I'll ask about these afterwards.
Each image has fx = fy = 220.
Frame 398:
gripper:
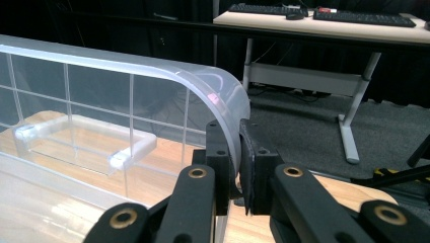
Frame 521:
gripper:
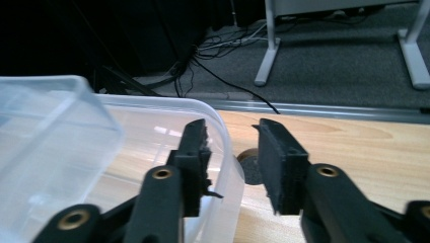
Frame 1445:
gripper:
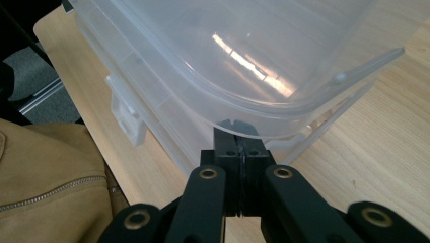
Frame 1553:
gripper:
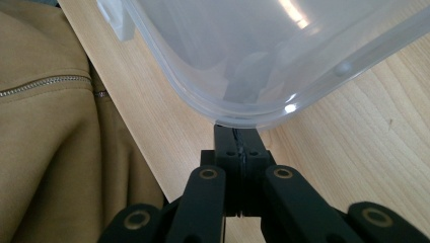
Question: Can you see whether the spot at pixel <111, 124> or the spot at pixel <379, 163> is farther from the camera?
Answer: The spot at pixel <111, 124>

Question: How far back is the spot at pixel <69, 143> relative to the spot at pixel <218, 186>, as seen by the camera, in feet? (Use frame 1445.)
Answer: Approx. 0.9 ft

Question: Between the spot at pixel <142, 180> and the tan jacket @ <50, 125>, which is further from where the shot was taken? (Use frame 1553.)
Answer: The spot at pixel <142, 180>

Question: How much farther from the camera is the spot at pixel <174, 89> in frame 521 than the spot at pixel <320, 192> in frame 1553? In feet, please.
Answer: 4.4 ft

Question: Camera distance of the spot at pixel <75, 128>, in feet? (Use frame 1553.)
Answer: Approx. 0.7 ft

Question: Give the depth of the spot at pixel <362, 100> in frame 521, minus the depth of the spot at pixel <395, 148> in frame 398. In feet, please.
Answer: -1.2 ft

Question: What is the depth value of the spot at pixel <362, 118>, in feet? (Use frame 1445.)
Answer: Approx. 0.9 ft

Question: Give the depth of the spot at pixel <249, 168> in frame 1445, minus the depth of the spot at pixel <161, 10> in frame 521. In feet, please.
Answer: -3.9 ft

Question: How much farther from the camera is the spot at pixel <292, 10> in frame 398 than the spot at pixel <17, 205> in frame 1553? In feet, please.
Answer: 3.3 ft

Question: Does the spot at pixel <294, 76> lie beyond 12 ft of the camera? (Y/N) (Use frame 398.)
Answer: N

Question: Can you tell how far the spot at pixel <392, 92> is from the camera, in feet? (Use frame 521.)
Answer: Approx. 3.5 ft

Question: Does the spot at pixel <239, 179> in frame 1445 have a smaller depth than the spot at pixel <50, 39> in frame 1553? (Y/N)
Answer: Y

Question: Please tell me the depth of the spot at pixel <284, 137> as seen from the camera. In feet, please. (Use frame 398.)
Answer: Approx. 5.0 ft

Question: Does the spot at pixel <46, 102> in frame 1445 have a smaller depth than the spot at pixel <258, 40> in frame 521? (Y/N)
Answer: Y

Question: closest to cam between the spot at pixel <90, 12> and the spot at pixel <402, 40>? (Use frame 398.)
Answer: The spot at pixel <402, 40>

